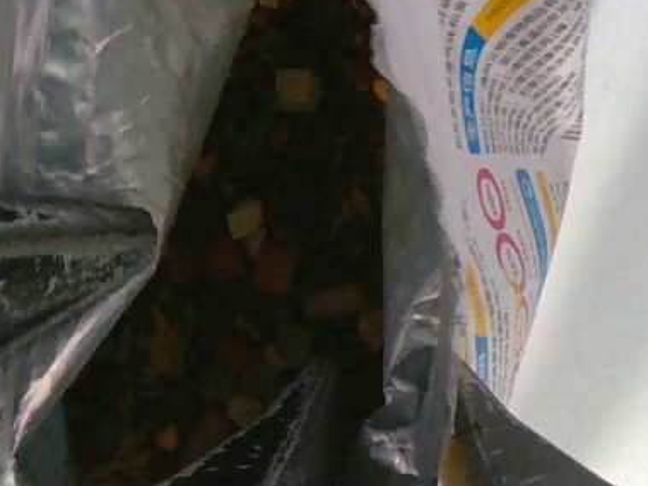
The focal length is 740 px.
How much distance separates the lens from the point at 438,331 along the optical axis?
0.11 metres

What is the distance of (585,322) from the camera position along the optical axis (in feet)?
1.29

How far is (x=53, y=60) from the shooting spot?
0.11 metres

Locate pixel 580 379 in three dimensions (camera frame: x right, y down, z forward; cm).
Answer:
(14.4, 7.6, 39.9)

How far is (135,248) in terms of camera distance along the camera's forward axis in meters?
0.13

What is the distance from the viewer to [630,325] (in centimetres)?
39.4

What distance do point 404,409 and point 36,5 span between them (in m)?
0.08

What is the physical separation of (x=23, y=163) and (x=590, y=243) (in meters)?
0.33

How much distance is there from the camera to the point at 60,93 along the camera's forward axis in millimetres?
111

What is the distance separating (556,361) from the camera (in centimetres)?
39.6

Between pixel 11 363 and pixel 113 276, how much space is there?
2.1 centimetres

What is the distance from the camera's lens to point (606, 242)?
1.263ft

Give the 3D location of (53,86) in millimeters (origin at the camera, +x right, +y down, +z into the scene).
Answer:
(-39, -22, 111)

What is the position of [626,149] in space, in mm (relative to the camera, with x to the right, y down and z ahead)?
(159, -49, 376)

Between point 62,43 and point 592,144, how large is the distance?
31.9cm

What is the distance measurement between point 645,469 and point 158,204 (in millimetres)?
380

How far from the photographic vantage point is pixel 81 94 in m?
0.11
